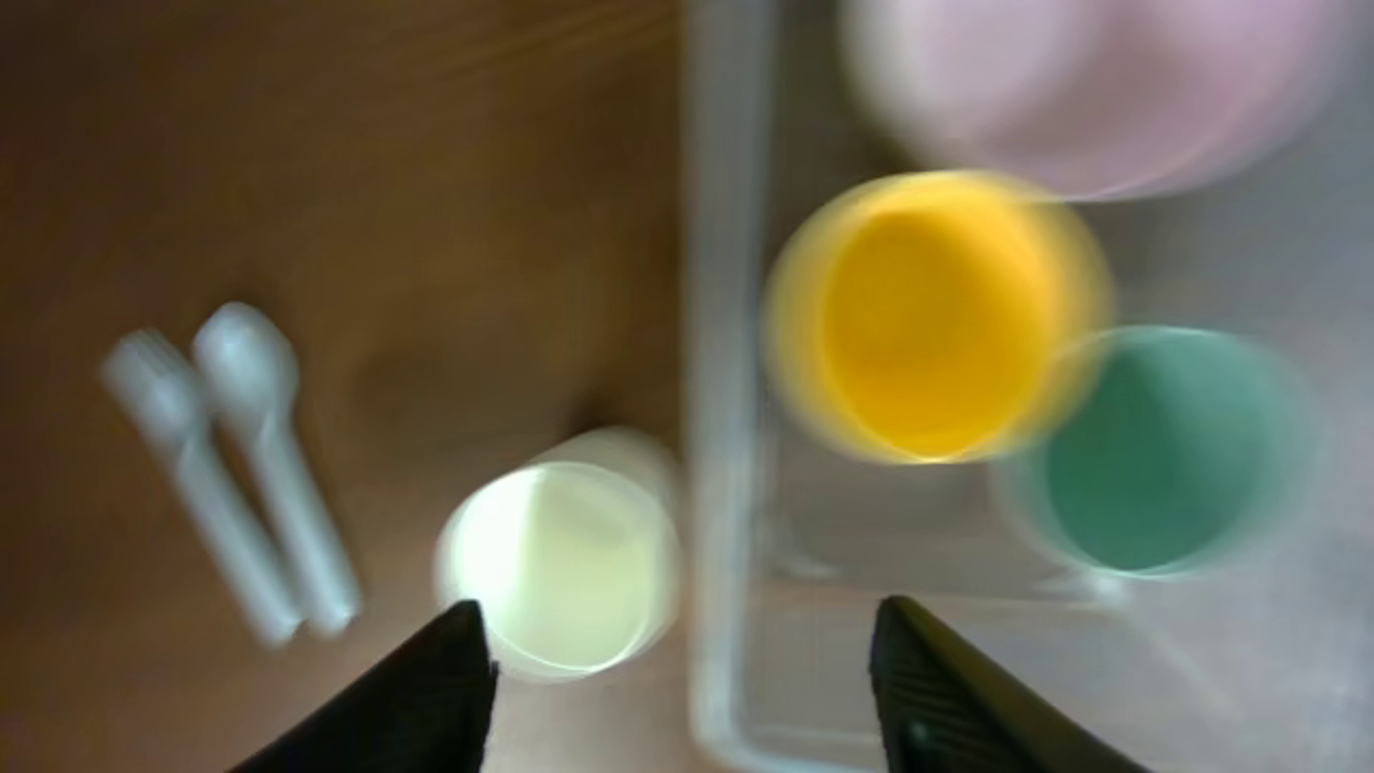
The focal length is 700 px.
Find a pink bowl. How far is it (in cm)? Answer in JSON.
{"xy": [1113, 97], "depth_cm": 22.4}
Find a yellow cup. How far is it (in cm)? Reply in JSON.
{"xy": [937, 286], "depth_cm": 19.5}
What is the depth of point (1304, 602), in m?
0.288
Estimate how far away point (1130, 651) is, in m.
0.302
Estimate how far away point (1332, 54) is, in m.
0.246
